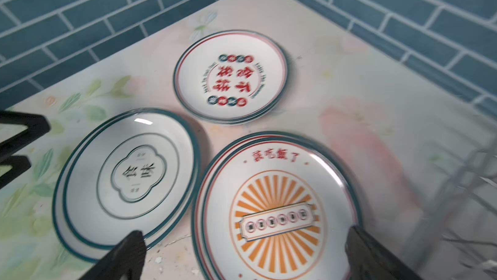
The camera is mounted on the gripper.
(1) Gripper should avoid the white plate seen at (x=91, y=251). Up or down in the image?
Solution: Up.
(2) When the white plate seen at (x=91, y=251) is moved to the dish rack seen at (x=467, y=247), does it go right or left in the photo?
Solution: Right.
